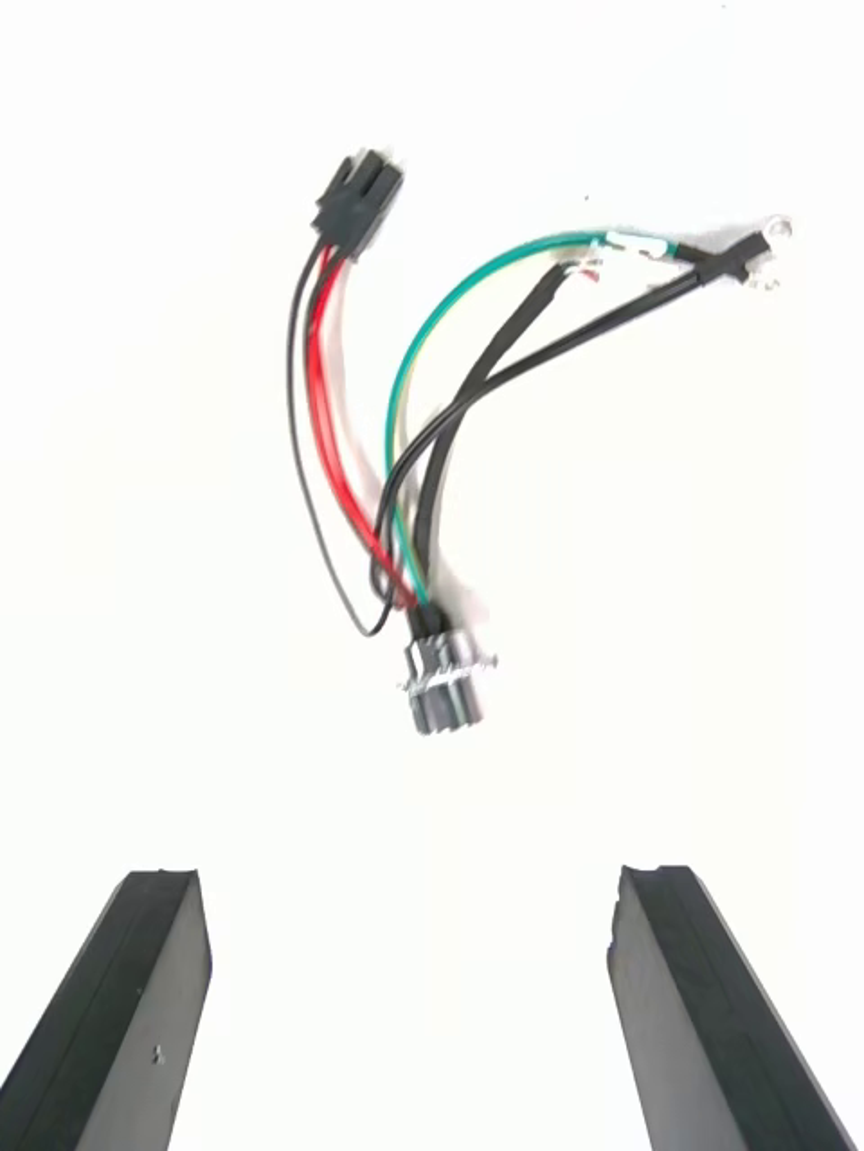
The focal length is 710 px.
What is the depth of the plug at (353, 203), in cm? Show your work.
Actual size: about 2.6 cm
Edges: (327, 246), (382, 159)
Size in the image = sqrt((382 - 327)^2 + (246 - 159)^2) = 103 px
Distance = focal length * actual size / size in the image = 710 * 2.6 / 103 = 17.9 cm
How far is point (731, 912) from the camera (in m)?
0.262
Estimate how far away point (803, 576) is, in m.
0.208
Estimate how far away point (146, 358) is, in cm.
21.9
